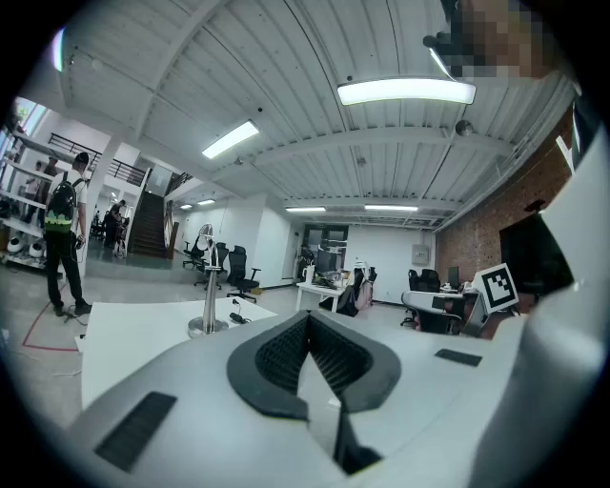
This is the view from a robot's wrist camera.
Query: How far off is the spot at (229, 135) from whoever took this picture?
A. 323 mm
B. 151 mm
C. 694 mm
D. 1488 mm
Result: D. 1488 mm
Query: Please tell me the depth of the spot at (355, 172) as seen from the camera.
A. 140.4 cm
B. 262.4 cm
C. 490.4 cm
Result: B. 262.4 cm
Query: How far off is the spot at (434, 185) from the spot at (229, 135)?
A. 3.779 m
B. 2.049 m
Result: A. 3.779 m
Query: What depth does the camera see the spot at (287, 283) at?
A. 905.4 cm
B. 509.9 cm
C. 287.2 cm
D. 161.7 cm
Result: B. 509.9 cm
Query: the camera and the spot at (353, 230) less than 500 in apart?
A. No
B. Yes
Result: B. Yes
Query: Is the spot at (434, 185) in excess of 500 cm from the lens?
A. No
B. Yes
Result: A. No
